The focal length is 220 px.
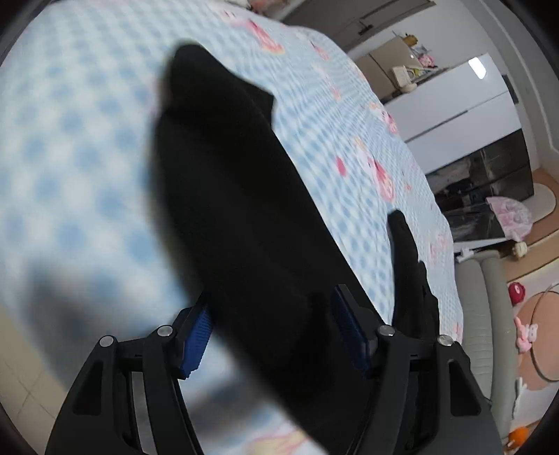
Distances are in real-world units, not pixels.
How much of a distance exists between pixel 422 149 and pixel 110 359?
7.203 ft

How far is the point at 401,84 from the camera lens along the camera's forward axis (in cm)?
131.2

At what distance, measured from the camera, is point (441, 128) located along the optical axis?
1332 millimetres

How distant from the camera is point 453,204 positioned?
1670 mm

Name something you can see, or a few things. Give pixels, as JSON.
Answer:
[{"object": "garment", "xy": [227, 196]}, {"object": "bed", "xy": [77, 147]}]

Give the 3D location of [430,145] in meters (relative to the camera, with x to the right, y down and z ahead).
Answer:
(1.411, -0.769, 1.479)

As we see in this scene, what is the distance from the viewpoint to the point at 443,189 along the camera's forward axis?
166.0 cm

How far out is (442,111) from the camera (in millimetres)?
1235

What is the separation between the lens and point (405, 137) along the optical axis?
1.569m

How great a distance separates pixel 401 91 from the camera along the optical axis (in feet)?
4.492

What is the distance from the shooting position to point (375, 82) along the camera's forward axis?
1.463 meters

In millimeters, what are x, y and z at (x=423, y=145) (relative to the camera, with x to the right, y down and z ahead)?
(1347, -774, 1519)
